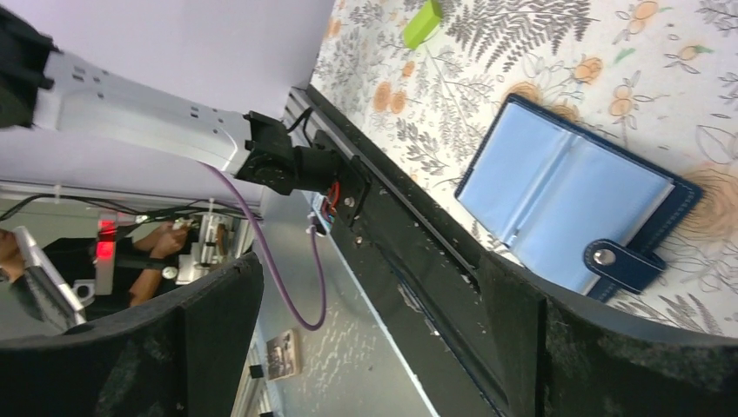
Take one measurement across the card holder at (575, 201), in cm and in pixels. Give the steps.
Actual span ≈ 15.3 cm
Edges: (473, 158), (654, 249)
Span in pixels = √((654 - 473)² + (249 - 158)²) = 203 px
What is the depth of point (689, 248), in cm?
20.5
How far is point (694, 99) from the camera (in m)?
0.21
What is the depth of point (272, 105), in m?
0.78
